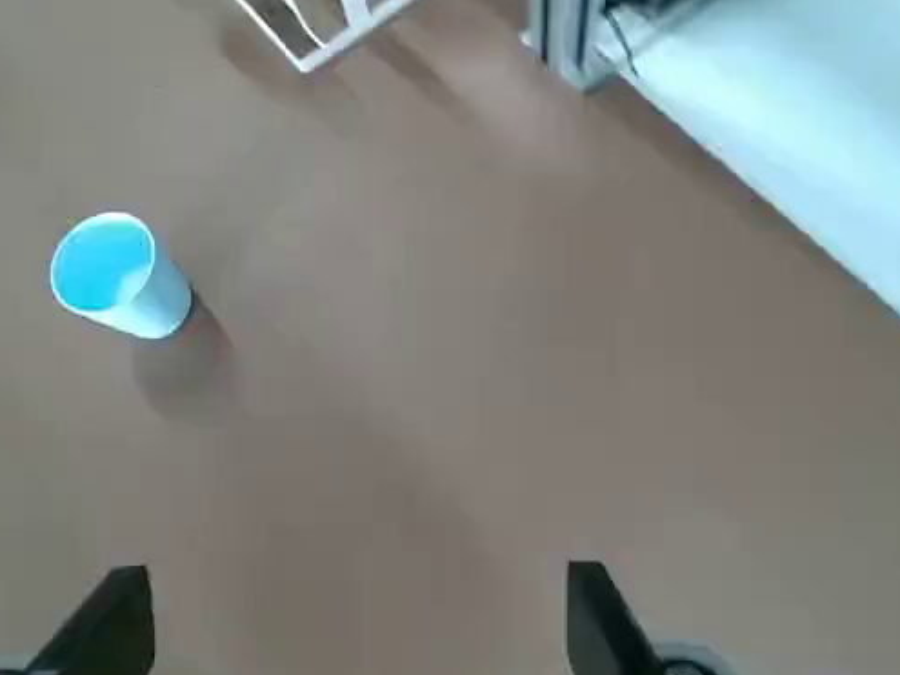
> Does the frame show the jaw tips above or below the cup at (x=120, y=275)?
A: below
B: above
A
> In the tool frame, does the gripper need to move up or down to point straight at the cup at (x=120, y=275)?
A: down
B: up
B
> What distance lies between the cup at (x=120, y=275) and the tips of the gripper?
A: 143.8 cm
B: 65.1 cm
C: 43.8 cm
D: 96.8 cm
C
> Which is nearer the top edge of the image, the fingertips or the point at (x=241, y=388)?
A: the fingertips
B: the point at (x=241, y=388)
B
